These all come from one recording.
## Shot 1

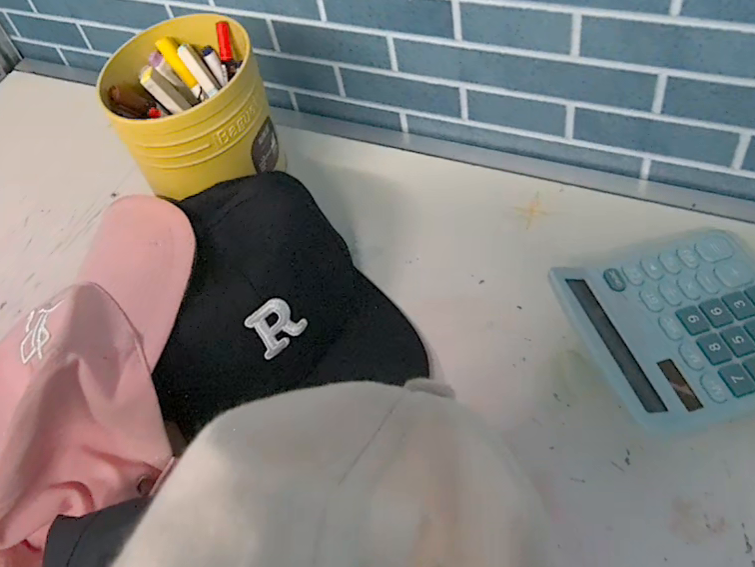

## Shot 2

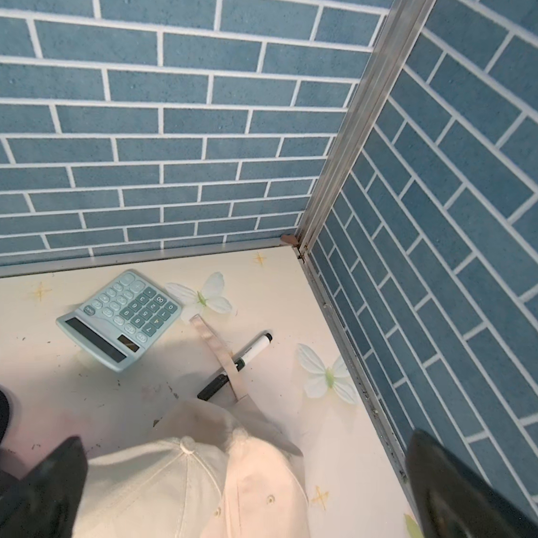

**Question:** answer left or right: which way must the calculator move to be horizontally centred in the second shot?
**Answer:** right

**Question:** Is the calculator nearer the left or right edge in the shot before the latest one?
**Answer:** right

